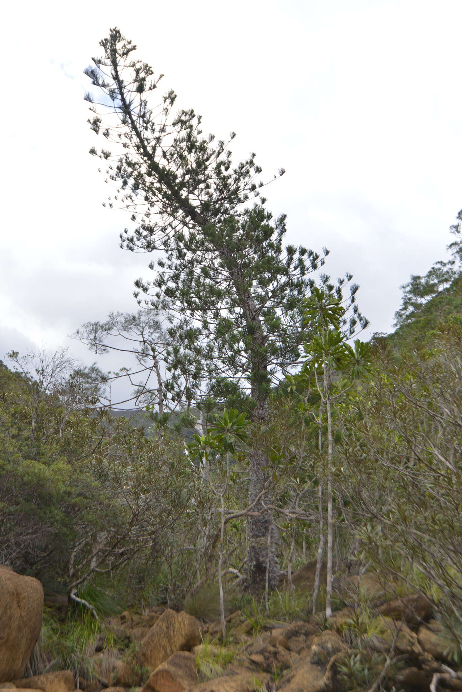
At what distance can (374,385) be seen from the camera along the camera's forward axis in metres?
4.12

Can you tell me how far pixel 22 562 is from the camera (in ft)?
14.9

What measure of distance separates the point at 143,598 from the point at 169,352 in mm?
3763

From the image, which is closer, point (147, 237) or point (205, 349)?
point (205, 349)

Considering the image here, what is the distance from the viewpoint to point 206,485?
6223 mm

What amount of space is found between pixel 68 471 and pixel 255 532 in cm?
354

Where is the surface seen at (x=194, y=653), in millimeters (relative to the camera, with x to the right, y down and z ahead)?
(-325, 2741, 3912)

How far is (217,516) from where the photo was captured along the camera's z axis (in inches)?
251

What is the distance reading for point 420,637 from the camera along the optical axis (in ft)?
10.2

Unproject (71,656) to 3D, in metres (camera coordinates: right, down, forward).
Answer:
(-1.40, 2.72, 3.85)

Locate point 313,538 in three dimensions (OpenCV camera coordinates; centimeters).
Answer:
(149, 347, 793)

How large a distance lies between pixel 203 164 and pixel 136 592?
785cm

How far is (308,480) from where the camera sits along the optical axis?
20.7ft

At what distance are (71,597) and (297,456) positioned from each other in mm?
3021

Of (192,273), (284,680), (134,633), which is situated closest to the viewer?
(284,680)

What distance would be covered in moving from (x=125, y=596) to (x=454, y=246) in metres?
34.8

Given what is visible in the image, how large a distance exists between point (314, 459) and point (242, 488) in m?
4.17

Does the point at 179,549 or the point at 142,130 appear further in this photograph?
the point at 142,130

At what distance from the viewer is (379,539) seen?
11.4 ft

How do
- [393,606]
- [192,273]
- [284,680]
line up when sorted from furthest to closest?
[192,273] > [393,606] > [284,680]

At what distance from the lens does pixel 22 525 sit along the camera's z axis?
4.28 m

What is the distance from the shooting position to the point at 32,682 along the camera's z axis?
132 inches
